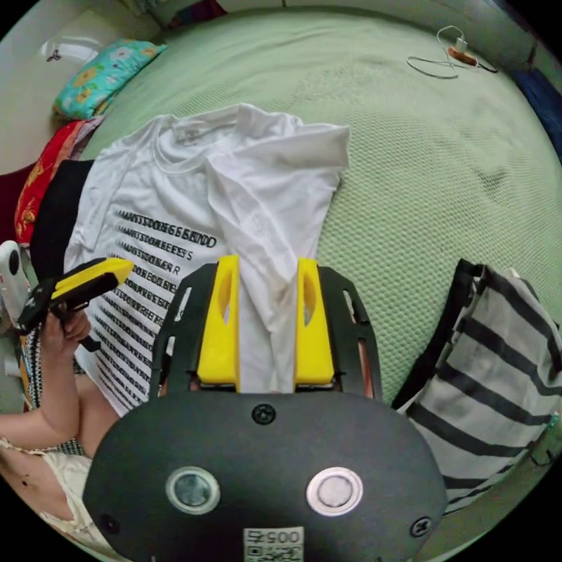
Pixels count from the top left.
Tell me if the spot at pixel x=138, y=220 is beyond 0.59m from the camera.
No.
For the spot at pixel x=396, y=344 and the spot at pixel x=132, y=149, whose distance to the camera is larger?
the spot at pixel x=132, y=149
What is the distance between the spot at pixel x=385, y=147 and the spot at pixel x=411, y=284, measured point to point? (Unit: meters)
roughly 0.201m
